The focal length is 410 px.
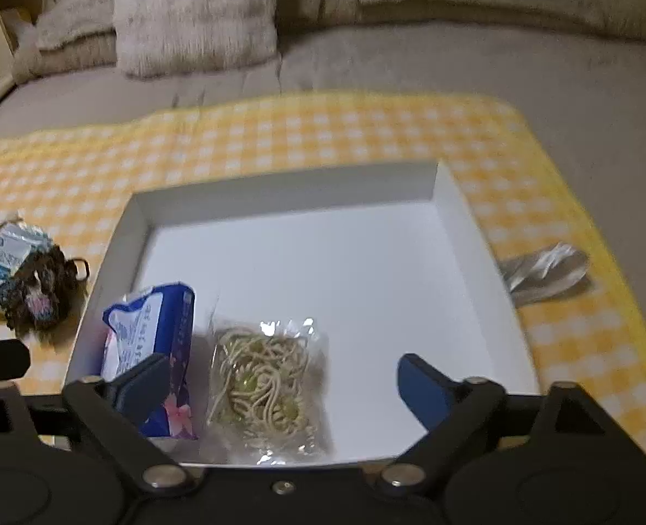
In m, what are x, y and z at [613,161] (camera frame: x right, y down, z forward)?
(0.410, -0.137, 0.451)

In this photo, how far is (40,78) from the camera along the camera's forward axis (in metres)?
0.770

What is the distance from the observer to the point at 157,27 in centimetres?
63.9

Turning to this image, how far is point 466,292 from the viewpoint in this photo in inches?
13.08

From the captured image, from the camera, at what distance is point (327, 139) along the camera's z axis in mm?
498

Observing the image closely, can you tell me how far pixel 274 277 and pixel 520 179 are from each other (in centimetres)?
30.9

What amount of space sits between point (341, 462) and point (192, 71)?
28.16 inches

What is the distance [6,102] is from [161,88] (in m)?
0.463

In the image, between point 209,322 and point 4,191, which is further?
point 4,191

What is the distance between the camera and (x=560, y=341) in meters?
0.293

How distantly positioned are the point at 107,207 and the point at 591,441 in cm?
51.1

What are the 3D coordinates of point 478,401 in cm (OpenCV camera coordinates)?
(3.5, 3.0, 8.2)

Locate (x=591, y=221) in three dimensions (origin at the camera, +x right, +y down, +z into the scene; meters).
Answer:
(0.301, -0.044, 0.382)

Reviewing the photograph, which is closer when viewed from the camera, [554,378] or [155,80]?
[554,378]

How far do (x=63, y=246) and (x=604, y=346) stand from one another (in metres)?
0.565

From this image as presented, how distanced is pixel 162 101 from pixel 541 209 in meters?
0.603

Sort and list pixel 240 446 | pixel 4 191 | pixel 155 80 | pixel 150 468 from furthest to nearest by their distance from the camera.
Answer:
pixel 155 80, pixel 4 191, pixel 240 446, pixel 150 468

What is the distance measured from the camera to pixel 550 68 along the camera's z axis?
0.646m

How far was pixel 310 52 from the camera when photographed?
2.340 ft

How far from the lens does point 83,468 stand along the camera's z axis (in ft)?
0.163

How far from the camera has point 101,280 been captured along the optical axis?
30.8 centimetres

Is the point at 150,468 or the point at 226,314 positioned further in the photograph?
the point at 226,314

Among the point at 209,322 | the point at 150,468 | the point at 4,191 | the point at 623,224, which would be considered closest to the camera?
the point at 150,468
